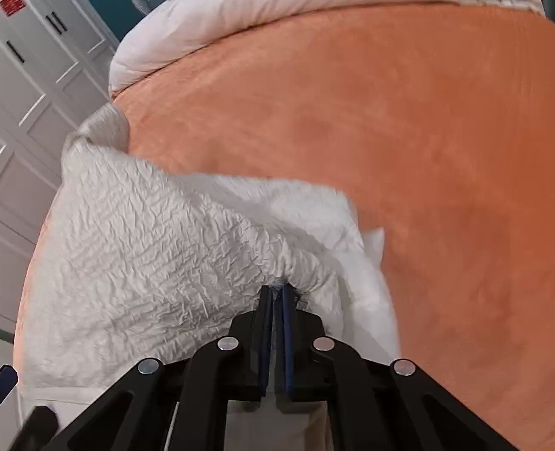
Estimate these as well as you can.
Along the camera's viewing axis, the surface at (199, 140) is 0.334 m out.
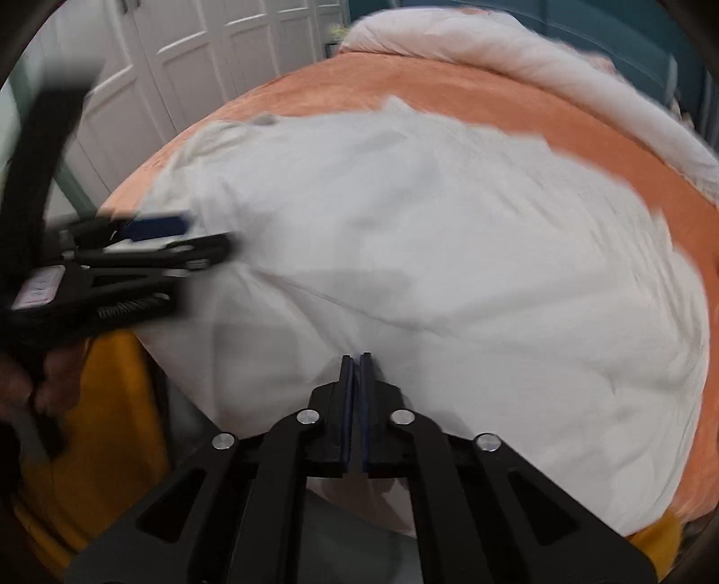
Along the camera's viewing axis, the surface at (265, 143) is 0.252 m out.
